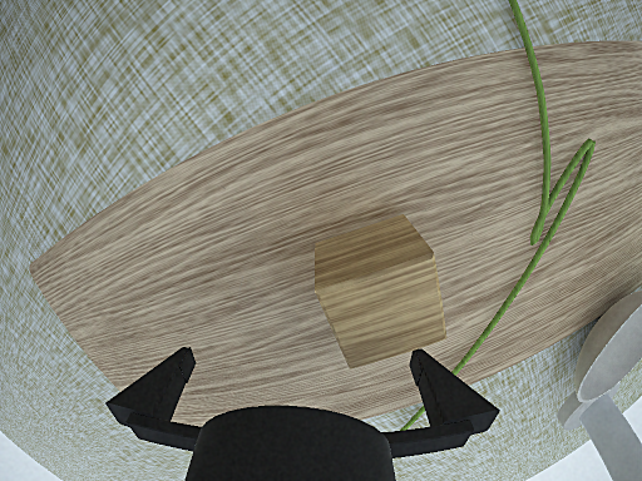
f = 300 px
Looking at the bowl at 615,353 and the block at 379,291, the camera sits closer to the block.
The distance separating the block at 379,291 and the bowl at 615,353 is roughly 29.8 centimetres.
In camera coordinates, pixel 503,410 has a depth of 21.2 centimetres.
